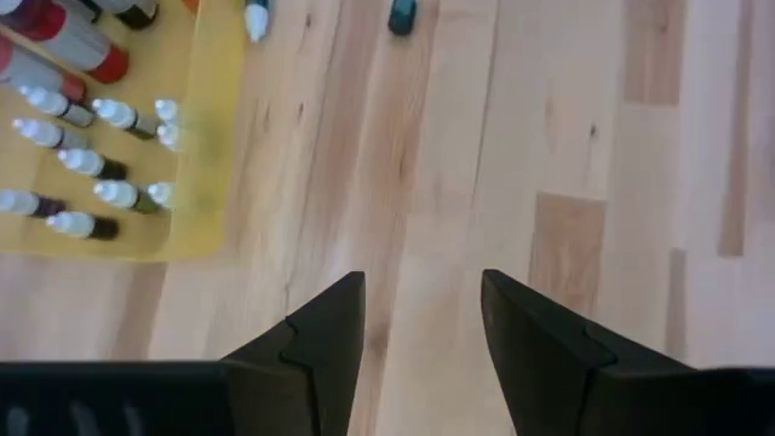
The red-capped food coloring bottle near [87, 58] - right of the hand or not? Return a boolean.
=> false
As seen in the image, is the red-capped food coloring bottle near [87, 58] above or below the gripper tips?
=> above
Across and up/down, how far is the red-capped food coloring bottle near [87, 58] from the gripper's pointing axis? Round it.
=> left by 0.24 m / up by 0.07 m
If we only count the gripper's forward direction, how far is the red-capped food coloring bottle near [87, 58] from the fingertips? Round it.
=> 0.22 m
